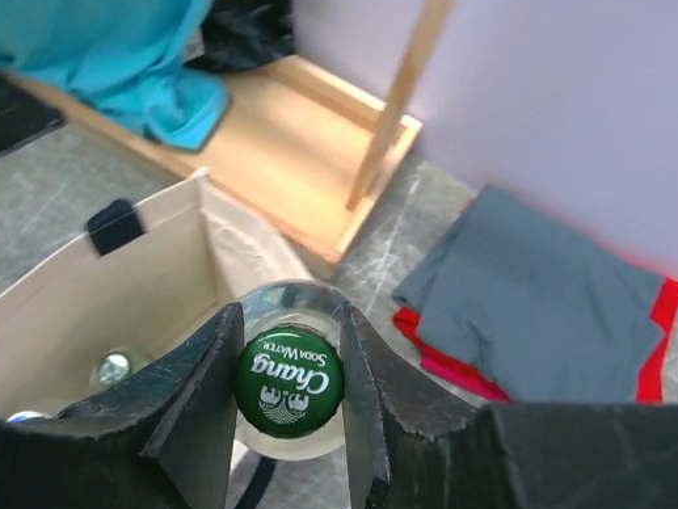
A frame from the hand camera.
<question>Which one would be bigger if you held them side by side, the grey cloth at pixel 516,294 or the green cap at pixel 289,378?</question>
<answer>grey cloth</answer>
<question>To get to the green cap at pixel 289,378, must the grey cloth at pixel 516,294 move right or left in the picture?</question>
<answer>left</answer>
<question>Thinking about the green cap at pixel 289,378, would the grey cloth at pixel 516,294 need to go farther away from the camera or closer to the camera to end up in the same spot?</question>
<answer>closer</answer>
